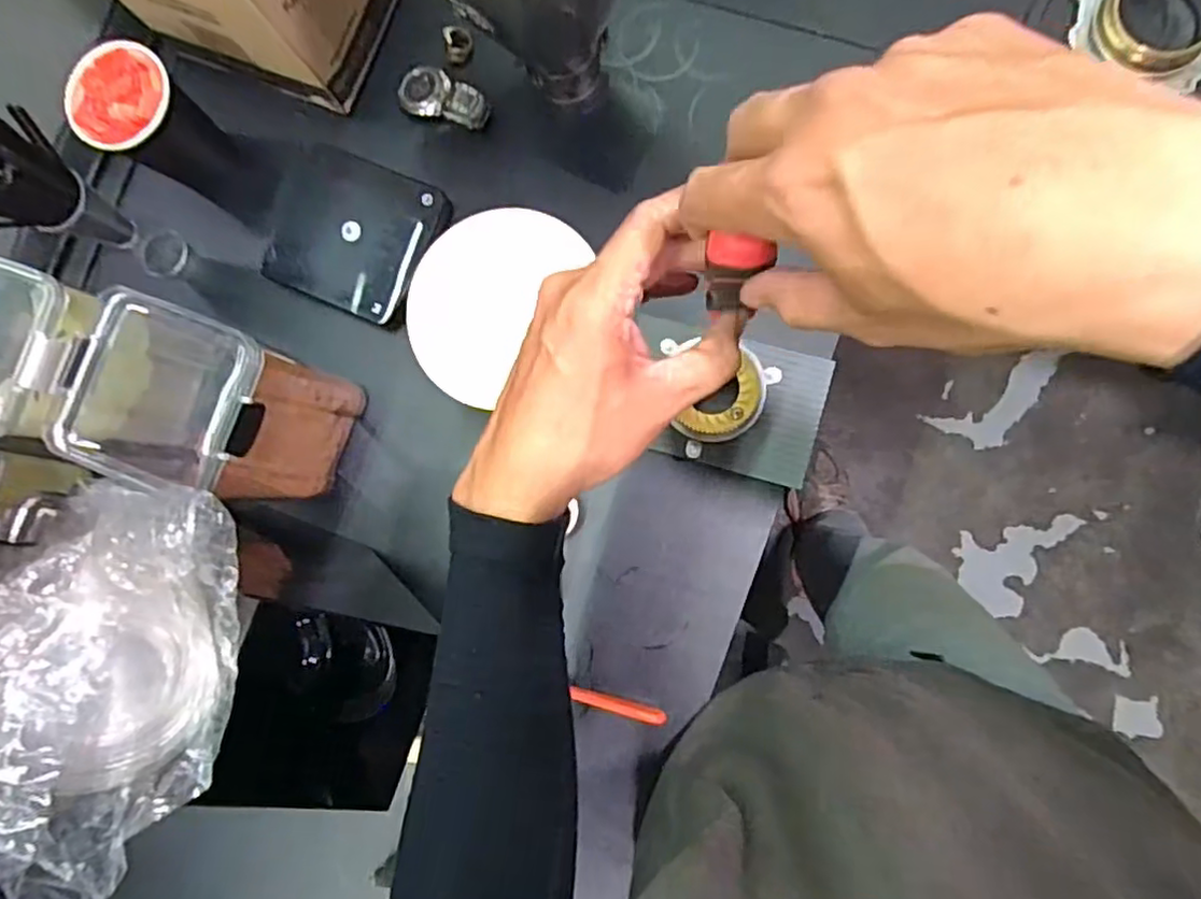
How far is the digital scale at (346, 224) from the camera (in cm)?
56.6
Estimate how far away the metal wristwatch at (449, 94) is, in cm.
56.0
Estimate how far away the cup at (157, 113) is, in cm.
55.0
